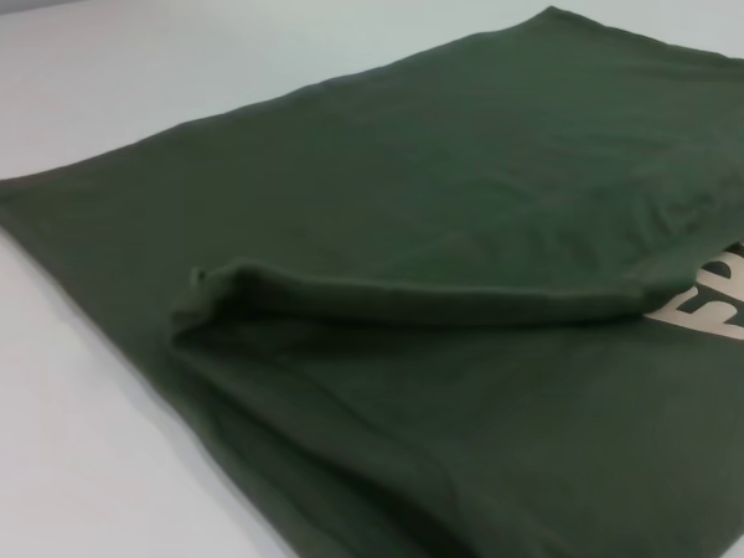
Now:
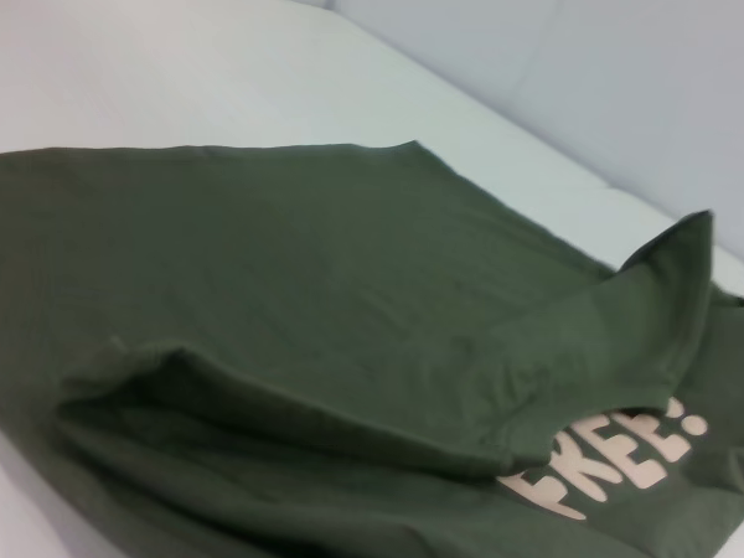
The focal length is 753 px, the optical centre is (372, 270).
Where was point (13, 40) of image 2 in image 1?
[223, 80]
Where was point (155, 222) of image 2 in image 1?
[416, 235]
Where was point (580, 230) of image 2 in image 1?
out of view
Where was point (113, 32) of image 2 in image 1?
[312, 36]
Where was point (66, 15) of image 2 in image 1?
[264, 35]
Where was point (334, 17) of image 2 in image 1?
out of view
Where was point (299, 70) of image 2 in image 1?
[508, 1]
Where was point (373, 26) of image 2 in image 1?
out of view
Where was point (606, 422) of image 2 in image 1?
out of view
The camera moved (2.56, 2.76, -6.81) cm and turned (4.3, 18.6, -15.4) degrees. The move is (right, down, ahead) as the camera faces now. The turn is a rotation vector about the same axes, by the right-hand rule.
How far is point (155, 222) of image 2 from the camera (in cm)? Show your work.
In image 1: (416, 235)
Lens distortion: small
With the camera's turn undone = (416, 235) rotated by (-4.3, -18.6, 15.4) degrees = (170, 271)
Shift in y = 271 − 222 = 49 px
Pixels from centre = 271 − 270 = 1 px
Depth = (focal length × move down − pixels from centre × move ahead) / shift = (753 × 2.76 − 1 × (-6.81)) / 49 = (2078.28 − (-6.81)) / 49 = 2085.09 / 49 = 42.6 cm
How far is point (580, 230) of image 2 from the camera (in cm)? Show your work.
In image 1: out of view, so can't triangulate
Estimated depth ≈ 73.1 cm
